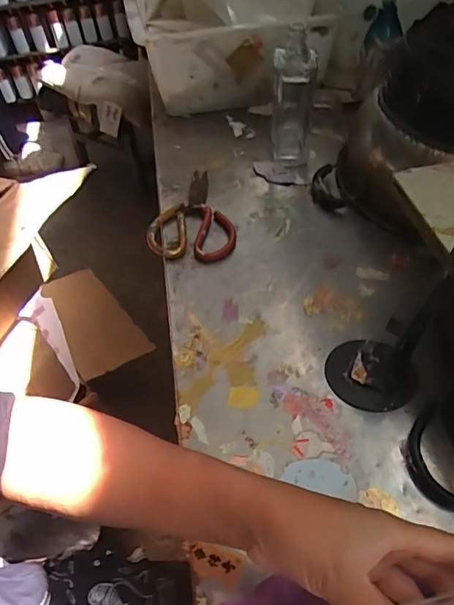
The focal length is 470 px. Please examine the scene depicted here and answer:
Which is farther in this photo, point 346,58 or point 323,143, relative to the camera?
point 346,58

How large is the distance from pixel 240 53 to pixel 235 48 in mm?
11

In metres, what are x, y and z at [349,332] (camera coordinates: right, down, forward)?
(0.137, 0.035, 0.526)

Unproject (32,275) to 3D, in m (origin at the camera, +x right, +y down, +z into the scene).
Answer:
(-0.315, -0.041, 0.774)

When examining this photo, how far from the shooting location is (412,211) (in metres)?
0.48

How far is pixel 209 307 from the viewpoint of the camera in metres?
0.56

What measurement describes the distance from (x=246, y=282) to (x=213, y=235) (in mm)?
102

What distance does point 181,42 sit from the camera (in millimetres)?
774

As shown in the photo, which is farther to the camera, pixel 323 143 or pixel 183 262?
pixel 323 143

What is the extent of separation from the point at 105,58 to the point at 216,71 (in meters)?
0.90

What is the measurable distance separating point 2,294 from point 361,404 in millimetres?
563

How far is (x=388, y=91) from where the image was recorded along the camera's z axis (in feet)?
2.17

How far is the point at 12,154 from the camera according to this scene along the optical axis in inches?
72.28

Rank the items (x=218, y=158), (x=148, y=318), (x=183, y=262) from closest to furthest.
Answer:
(x=183, y=262)
(x=218, y=158)
(x=148, y=318)

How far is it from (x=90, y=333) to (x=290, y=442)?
0.65 m

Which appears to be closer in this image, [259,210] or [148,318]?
[259,210]

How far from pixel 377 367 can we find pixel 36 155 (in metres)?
1.75

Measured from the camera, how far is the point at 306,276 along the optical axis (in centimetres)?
60.4

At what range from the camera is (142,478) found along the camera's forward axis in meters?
0.31

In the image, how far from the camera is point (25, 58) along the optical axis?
6.130ft

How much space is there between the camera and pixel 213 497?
281mm

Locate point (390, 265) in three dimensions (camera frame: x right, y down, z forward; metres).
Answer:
(0.210, -0.046, 0.606)

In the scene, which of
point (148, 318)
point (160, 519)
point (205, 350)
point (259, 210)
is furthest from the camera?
point (148, 318)
